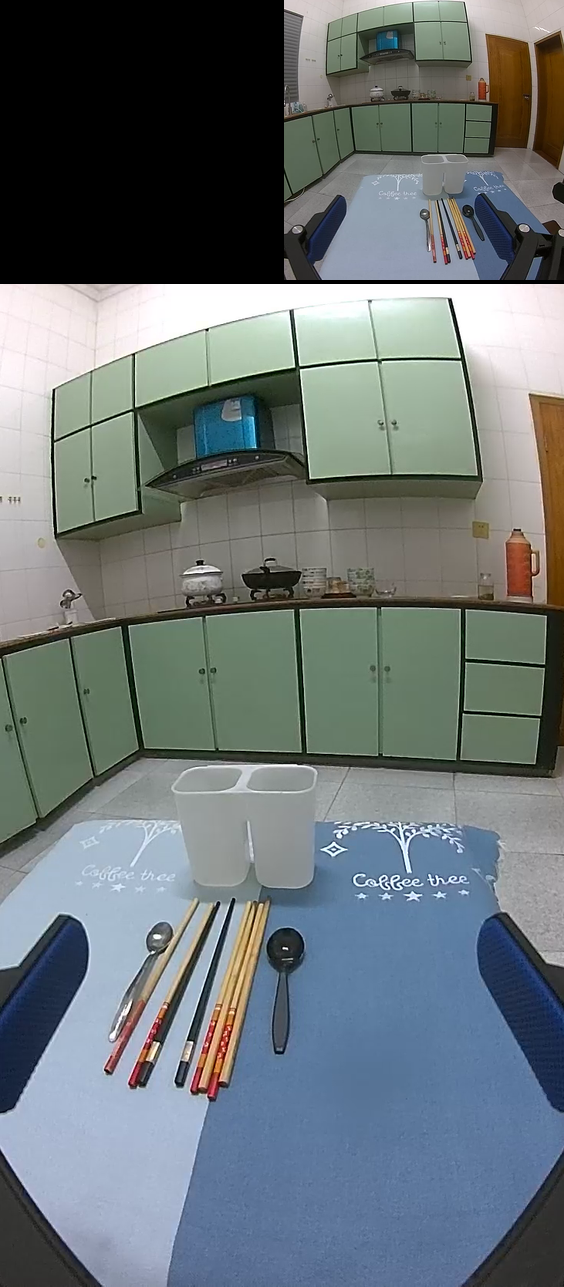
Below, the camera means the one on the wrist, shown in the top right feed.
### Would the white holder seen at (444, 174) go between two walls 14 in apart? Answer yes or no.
Yes.

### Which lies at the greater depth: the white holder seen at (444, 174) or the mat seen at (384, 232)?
The white holder.

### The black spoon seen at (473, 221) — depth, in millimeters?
383 mm.

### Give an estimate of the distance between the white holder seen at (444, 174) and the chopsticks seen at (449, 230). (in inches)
7.5 in.

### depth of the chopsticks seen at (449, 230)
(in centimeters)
36.6 cm.

